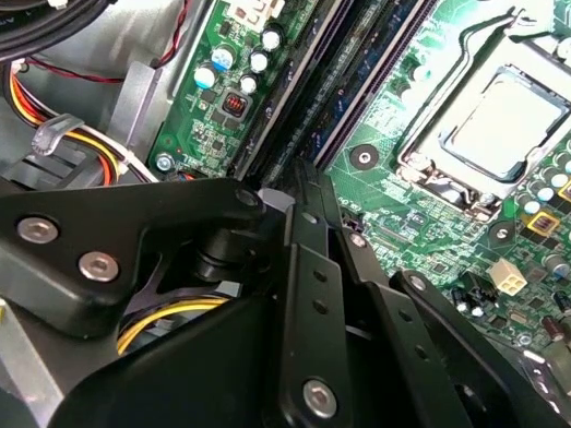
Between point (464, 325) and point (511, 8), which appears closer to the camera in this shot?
point (464, 325)

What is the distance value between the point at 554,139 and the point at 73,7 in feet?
0.571

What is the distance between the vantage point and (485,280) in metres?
0.214

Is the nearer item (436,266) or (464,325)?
(464,325)

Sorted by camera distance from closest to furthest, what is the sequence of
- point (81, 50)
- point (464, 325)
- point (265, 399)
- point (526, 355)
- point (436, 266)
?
point (265, 399) < point (464, 325) < point (81, 50) < point (436, 266) < point (526, 355)

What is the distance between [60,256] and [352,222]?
14.1 cm

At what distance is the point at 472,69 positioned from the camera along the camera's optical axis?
161mm

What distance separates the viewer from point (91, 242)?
0.077 metres

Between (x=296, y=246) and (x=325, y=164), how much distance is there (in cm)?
8.1

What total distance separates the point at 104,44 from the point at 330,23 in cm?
9.5

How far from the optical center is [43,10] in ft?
0.361

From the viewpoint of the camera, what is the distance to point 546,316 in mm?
224

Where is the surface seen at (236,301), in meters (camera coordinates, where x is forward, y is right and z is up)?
(0.088, -0.010, -0.018)

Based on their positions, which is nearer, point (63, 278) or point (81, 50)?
point (63, 278)

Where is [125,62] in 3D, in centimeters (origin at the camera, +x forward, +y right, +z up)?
(18.0, -6.8, 6.4)

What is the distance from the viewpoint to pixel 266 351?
78 millimetres

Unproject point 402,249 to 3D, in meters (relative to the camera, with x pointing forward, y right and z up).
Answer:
(0.207, 0.055, -0.017)

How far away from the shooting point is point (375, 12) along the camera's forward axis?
0.491 ft

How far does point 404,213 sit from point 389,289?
96 mm

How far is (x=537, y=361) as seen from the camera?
239 mm

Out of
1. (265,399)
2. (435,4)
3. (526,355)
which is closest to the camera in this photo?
(265,399)

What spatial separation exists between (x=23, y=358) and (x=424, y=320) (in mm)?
91

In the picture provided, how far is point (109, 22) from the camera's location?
0.173 m
